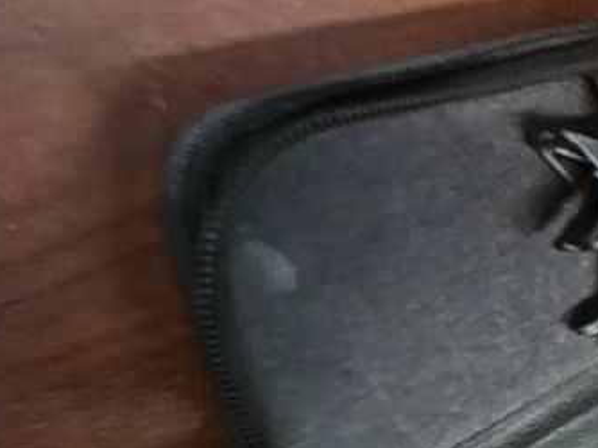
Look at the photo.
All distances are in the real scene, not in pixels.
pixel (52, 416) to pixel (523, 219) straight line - 11.0 cm
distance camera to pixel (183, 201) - 11.0 cm
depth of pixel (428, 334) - 12.6 cm
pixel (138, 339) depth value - 11.3 cm
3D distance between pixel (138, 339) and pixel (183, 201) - 2.9 cm
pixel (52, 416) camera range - 10.7 cm
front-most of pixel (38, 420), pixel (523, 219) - pixel (38, 420)
